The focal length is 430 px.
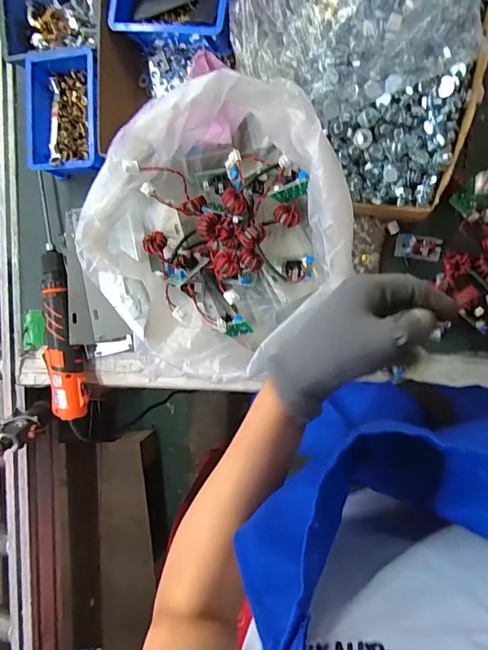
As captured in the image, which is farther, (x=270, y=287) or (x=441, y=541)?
(x=270, y=287)

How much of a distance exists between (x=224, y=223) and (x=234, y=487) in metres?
0.290

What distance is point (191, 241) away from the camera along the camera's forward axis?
0.517m

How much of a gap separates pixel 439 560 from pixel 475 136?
0.468 meters

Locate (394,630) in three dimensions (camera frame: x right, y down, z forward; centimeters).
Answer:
(6.3, 12.9, 18.0)

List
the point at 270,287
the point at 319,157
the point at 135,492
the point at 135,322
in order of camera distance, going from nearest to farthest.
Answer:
the point at 319,157
the point at 135,322
the point at 270,287
the point at 135,492

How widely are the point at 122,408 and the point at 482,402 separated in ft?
3.619

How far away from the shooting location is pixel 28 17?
1.893 ft

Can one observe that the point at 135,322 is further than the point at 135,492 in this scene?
No

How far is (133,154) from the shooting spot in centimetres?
41.6

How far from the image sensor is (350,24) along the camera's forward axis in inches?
17.58

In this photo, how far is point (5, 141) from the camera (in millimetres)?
647

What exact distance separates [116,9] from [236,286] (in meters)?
0.366

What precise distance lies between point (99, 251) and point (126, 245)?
0.303 ft

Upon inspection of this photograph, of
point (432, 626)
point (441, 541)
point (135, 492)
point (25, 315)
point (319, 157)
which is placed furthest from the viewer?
point (135, 492)

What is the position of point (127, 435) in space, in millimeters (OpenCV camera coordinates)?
(-364, 345, 1327)

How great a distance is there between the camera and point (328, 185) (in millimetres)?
389

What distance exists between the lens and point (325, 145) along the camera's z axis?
380 millimetres

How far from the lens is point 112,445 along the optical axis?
51.70 inches

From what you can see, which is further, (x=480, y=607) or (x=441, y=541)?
(x=441, y=541)

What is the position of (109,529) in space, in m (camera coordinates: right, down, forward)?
(-0.420, 0.641, 1.331)

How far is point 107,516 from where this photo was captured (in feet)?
4.359

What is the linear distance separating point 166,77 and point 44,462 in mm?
618
